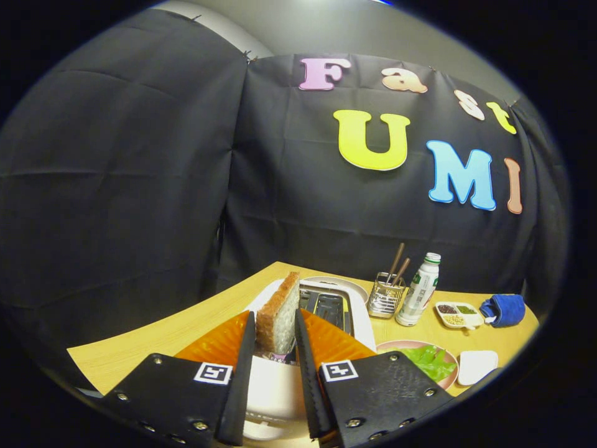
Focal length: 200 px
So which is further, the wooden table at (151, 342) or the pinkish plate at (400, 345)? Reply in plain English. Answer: Ranking the wooden table at (151, 342) and the pinkish plate at (400, 345) by depth, the farther comes out as the pinkish plate.
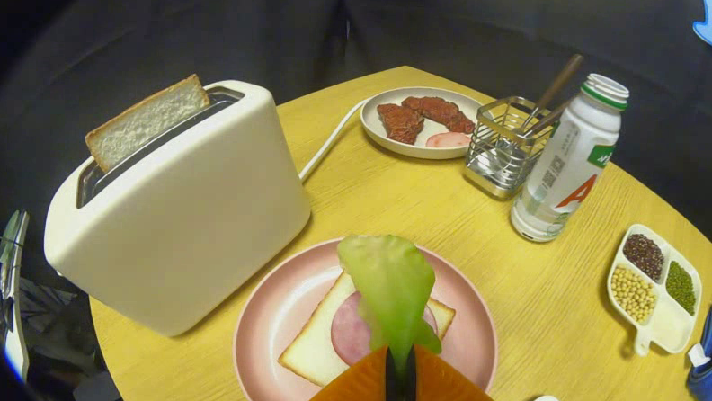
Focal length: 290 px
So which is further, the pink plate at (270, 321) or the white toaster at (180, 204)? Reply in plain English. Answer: Ranking the pink plate at (270, 321) and the white toaster at (180, 204) by depth, the farther comes out as the pink plate.
